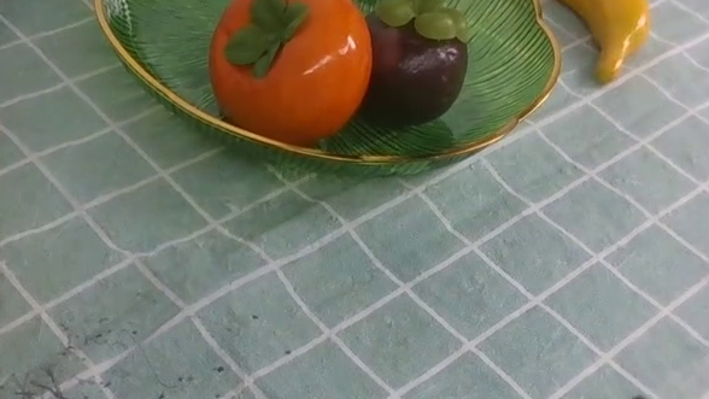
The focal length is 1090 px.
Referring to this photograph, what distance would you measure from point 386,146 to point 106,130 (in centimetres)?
14.3

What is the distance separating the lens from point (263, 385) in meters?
0.456

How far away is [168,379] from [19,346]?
63 mm

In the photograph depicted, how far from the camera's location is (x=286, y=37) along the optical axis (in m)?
0.505

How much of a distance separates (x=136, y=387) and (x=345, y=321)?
0.343ft

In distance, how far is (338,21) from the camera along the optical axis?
20.15 inches

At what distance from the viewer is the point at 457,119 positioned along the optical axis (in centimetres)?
58.5

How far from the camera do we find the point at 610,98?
0.684m

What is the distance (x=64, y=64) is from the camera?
580 mm

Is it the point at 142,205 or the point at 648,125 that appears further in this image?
the point at 648,125

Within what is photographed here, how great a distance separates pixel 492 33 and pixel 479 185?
85 millimetres

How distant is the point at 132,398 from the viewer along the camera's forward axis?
433 mm

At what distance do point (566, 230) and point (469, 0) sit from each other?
144mm

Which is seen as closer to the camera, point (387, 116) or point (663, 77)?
point (387, 116)

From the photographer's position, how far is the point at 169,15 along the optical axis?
2.041 feet

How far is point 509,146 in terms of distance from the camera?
2.050 ft

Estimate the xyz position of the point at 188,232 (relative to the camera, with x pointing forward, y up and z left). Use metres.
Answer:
(0.512, -0.015, 0.079)

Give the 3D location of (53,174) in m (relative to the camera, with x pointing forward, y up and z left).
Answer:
(0.517, 0.012, 0.146)

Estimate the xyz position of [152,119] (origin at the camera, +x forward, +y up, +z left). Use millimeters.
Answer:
(565, 42, 106)

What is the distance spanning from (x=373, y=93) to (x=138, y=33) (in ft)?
0.482
